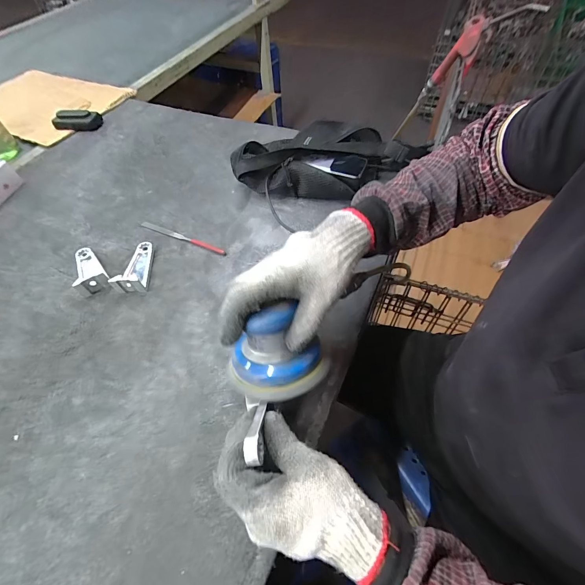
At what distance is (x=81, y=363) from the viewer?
0.418 m

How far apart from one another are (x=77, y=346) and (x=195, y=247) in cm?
22.1

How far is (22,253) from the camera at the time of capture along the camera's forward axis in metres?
0.539

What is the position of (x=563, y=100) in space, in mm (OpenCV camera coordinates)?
(212, -150, 245)

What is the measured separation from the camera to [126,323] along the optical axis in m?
0.446

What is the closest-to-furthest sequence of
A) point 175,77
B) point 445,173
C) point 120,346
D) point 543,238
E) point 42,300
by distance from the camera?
1. point 543,238
2. point 445,173
3. point 120,346
4. point 42,300
5. point 175,77

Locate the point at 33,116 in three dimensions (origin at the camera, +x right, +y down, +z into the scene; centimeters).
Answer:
(-67.7, -45.8, 81.7)

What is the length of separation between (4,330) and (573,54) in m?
2.853

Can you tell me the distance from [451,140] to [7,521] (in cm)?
62.3

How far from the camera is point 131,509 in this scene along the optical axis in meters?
0.318

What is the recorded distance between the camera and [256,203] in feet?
1.883

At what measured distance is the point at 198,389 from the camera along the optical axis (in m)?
0.386

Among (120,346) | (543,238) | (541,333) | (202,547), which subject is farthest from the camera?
(120,346)

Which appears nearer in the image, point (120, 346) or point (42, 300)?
point (120, 346)

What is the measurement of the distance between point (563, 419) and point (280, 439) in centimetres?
21.8

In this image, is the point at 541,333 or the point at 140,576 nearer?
the point at 541,333

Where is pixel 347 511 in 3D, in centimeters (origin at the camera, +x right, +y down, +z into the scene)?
(4.4, 17.4, 24.9)

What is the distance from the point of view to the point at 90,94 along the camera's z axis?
86.9 cm

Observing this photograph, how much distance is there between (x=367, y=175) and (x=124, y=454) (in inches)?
22.94

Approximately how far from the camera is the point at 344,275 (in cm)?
30.9

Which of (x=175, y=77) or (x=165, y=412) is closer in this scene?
(x=165, y=412)

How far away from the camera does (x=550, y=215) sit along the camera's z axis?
0.849 ft

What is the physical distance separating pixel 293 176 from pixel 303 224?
0.090 metres
